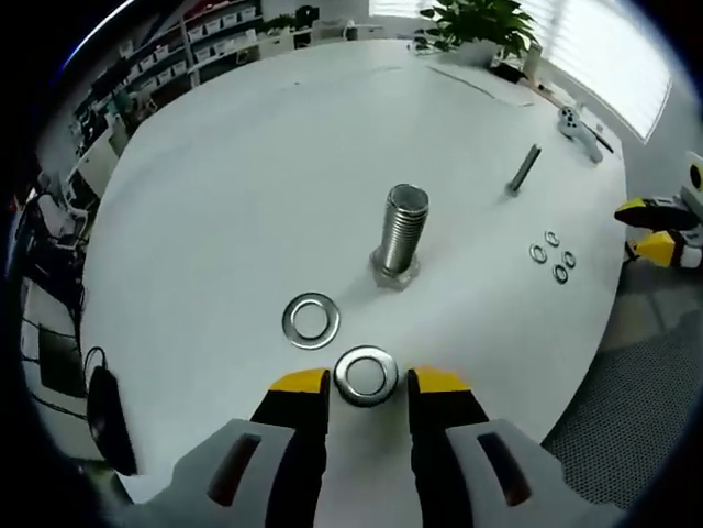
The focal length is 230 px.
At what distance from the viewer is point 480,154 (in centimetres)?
22.4

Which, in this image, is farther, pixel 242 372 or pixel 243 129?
pixel 243 129

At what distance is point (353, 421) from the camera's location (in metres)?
0.113

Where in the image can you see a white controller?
[576,122]

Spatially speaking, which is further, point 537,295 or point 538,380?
point 537,295

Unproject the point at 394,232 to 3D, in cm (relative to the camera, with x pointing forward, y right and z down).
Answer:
(10.6, 1.4, -1.6)

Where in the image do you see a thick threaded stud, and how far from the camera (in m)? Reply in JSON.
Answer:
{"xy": [405, 237], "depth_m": 0.107}

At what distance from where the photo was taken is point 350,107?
0.270 metres

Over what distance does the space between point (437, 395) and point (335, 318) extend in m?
0.082

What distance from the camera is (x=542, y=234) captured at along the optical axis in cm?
17.3

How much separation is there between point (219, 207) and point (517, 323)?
0.272m

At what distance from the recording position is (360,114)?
25.8cm

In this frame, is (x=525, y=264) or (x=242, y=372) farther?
(x=525, y=264)

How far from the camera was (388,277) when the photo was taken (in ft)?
0.462

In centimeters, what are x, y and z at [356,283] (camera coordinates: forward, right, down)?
(15.2, -0.5, 1.0)

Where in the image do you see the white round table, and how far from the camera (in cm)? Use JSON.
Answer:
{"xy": [254, 165], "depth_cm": 21.2}

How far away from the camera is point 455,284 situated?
0.498 ft

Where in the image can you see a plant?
[483,26]

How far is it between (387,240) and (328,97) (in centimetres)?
31.6

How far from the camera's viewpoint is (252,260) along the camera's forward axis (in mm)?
160

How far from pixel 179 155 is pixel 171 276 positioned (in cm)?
23.4
